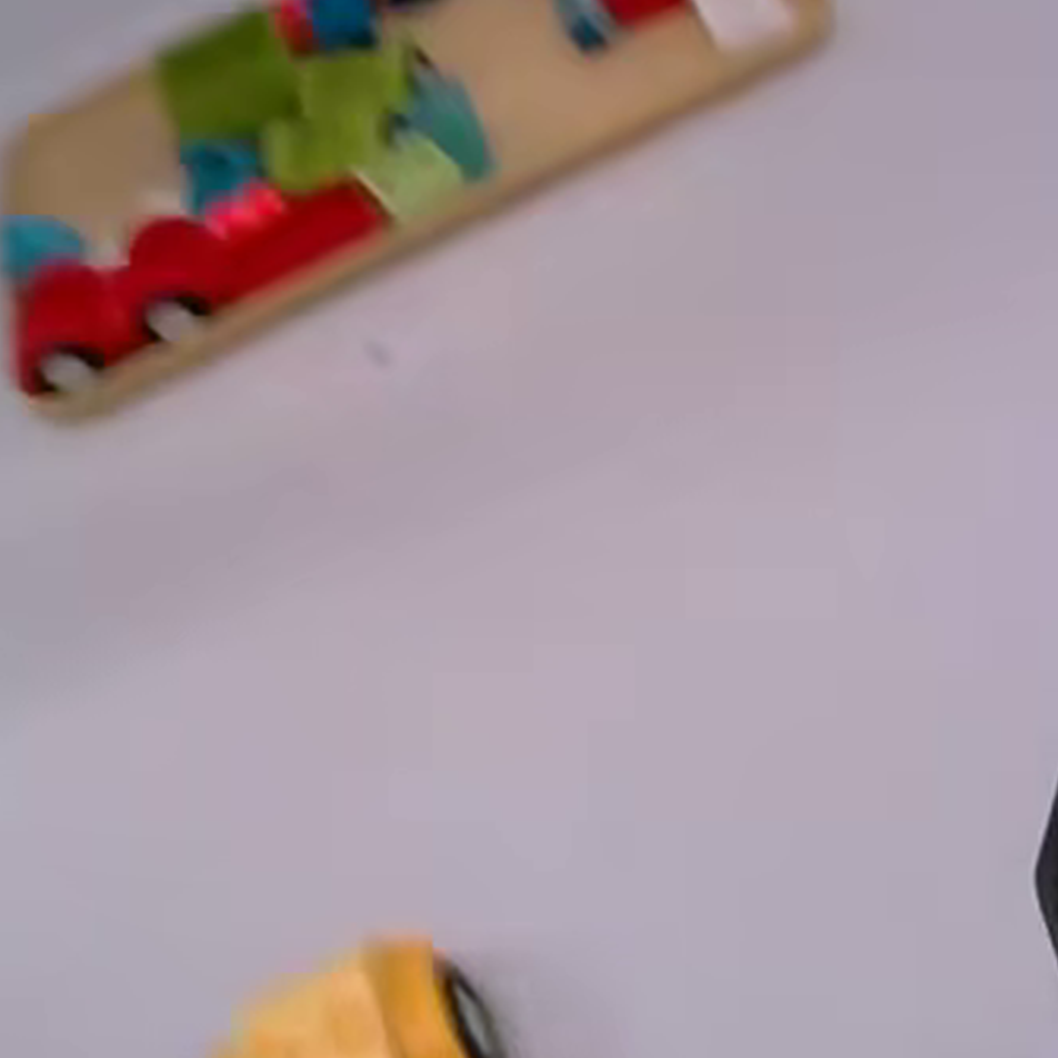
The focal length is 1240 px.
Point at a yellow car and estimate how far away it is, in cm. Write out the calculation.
Pixel: (386, 1037)
Opposite edges: (238, 1032), (494, 1032)
Span in pixels = 494 - 238 = 256 px
Actual span ≈ 5.4 cm
Distance from the camera = focal length × actual span / span in pixels = 1240 × 5.4 / 256 = 26.2 cm
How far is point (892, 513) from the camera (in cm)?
34.0
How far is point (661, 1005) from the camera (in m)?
0.274
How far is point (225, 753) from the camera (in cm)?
36.3
